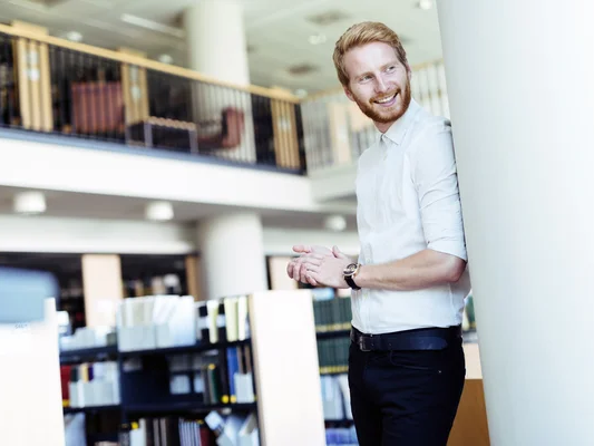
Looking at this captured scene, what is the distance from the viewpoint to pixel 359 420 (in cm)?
167

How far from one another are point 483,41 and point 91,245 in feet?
29.2

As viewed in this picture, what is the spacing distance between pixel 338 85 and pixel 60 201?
741 centimetres

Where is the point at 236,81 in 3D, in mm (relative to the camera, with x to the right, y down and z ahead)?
(-827, -1938, 10911)

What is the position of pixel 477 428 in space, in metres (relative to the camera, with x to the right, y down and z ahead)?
(0.55, 0.62, 2.40)

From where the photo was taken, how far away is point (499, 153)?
138 centimetres

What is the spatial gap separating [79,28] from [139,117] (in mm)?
1531

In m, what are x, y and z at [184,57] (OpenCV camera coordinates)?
(-1.84, -2.70, 12.96)

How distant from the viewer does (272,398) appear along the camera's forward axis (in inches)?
190

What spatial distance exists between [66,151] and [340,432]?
3978 mm

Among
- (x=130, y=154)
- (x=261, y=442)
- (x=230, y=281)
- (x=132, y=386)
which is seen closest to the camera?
(x=261, y=442)

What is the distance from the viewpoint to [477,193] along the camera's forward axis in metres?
1.43

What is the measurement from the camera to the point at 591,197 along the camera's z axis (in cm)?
127

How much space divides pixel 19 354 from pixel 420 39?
12.0 meters

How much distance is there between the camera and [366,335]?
1603 millimetres

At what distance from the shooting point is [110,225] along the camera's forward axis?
10.1 m

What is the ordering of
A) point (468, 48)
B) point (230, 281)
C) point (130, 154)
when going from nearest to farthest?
point (468, 48), point (130, 154), point (230, 281)

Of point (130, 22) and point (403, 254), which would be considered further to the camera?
point (130, 22)

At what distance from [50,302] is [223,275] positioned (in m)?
7.59

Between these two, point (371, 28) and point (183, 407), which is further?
point (183, 407)

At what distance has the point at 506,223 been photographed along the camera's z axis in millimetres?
1381

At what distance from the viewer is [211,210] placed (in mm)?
10043

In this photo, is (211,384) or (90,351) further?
(90,351)
